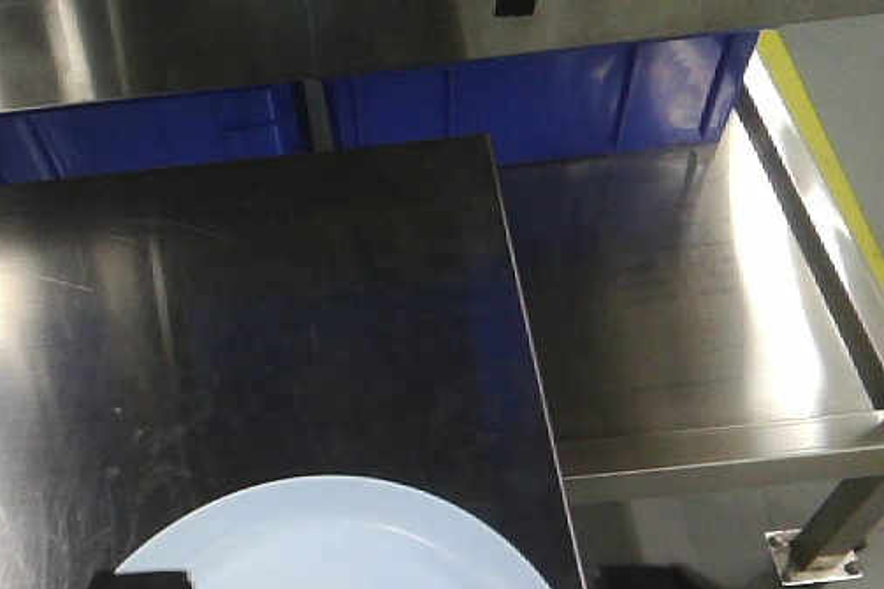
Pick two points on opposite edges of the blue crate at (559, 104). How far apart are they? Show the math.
True span ≈ 43.2 cm
Edges: (337, 130), (738, 84)
Span in the image = √((738 − 337)² + (130 − 84)²) = 404 px
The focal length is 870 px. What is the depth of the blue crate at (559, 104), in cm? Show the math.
Depth = focal length × true span / span in the image = 870 × 43.2 / 404 = 93.0 cm
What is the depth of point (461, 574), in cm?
31.6
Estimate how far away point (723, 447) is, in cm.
79.6
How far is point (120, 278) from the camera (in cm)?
42.3
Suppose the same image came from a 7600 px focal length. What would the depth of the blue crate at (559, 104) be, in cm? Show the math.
Depth = focal length × true span / span in the image = 7600 × 43.2 / 404 = 812.7 cm
